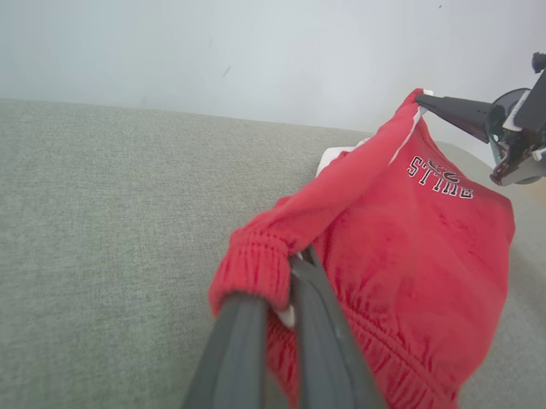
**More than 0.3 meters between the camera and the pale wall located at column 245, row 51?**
Yes.

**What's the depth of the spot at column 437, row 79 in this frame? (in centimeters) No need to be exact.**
65

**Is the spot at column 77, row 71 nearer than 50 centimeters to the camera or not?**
Yes.

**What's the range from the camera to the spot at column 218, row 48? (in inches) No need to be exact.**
16

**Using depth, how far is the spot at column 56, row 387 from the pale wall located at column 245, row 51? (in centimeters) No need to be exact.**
46

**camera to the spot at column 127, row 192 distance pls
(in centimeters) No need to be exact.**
17

